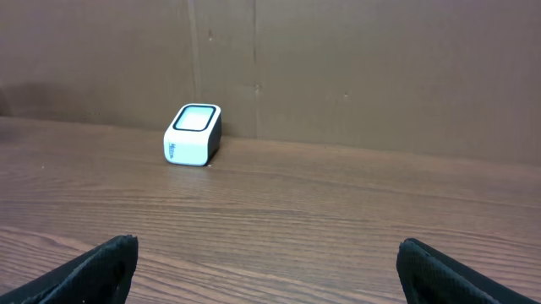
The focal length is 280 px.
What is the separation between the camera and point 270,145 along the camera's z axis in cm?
62.3

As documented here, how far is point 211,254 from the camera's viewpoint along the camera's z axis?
0.330 metres

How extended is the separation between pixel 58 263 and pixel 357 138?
0.555m

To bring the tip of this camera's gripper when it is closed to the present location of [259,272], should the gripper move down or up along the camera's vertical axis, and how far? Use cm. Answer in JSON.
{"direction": "down", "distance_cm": 10.2}

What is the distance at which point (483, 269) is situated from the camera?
0.313m

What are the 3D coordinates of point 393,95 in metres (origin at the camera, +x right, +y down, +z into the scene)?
(0.255, -0.112, 0.555)

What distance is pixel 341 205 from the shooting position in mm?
422

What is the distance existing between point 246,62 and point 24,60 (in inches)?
23.98

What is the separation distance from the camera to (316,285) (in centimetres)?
29.3

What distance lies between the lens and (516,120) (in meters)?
0.528

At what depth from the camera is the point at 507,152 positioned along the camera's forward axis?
1.823 ft

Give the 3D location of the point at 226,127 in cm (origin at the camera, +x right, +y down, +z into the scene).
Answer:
(-10.2, -5.8, 66.8)

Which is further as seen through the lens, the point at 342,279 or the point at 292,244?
the point at 292,244

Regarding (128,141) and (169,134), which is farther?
(128,141)

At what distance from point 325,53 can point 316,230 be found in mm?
354

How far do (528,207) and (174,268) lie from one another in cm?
52.4

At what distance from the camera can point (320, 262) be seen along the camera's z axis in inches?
12.67

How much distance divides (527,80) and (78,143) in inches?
36.54

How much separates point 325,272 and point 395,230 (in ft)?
0.425

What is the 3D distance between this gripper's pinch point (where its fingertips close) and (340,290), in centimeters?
23.6

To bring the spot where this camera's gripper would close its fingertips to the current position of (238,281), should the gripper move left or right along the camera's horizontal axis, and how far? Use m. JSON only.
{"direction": "left", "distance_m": 0.032}

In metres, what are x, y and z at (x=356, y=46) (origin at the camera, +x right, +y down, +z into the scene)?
(0.172, -0.204, 0.531)

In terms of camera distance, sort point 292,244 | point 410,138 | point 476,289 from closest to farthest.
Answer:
point 476,289
point 292,244
point 410,138

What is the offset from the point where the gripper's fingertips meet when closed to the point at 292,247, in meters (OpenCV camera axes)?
(0.030, 0.085, 0.248)

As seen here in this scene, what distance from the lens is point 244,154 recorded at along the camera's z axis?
581 millimetres

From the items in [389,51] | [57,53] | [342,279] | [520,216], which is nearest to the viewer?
[342,279]
